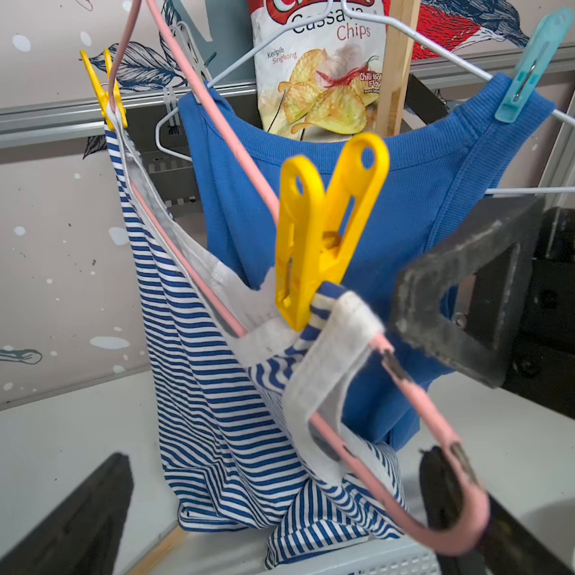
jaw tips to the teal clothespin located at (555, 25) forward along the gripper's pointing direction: 16 centimetres
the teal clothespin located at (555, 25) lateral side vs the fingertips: right
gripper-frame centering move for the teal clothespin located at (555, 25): 16 centimetres to the right / 13 centimetres up
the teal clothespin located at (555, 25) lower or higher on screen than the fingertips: higher
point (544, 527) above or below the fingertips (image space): below
